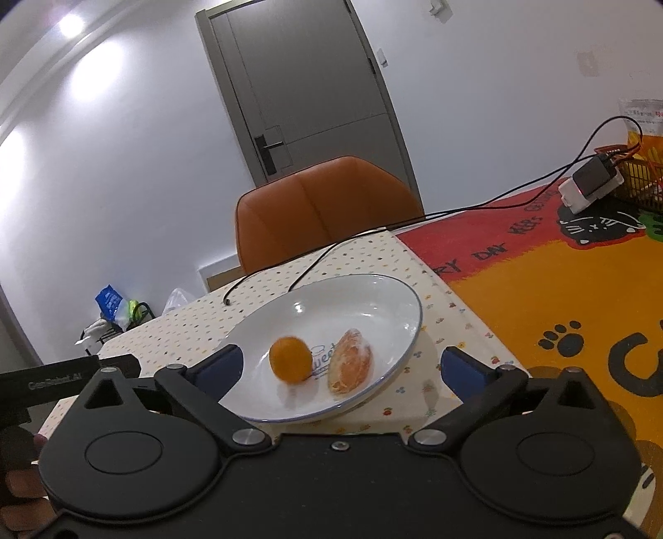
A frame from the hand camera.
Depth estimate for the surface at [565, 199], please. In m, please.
Around 0.387 m
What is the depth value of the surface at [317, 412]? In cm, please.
Around 18.2 cm
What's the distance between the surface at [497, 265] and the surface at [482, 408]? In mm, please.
Around 323 mm
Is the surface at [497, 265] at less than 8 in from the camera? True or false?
False
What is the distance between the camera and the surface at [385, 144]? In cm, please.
Around 169.0 cm
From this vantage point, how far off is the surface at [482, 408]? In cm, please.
Around 6.6 cm
